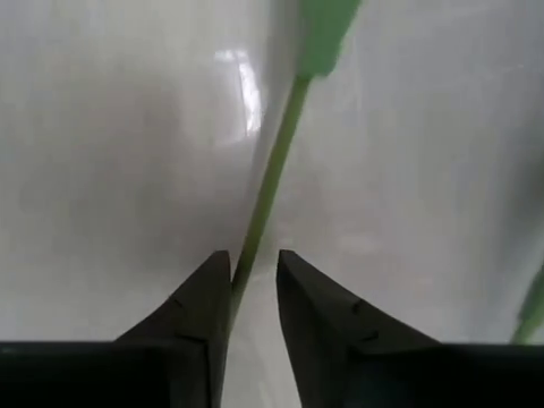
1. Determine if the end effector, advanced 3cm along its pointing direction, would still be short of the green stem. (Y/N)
N
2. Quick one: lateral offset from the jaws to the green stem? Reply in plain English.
The left/right displacement of the green stem relative to the tool tip is 1.3cm right.
